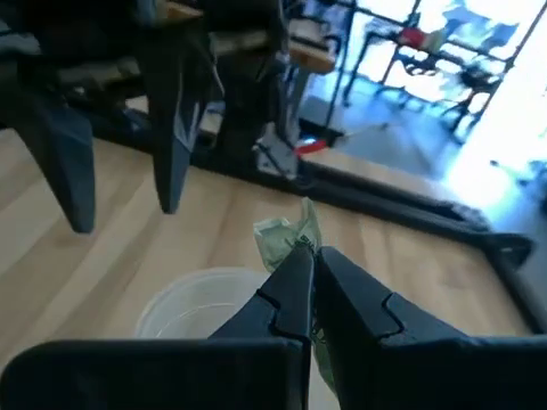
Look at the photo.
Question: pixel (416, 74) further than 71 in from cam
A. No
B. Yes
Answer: B

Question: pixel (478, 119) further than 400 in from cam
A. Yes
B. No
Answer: B

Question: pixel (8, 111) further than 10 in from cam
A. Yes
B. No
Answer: B

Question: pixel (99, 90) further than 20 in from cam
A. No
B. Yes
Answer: A

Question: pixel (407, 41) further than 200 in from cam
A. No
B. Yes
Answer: A

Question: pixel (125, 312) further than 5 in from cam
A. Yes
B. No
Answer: A

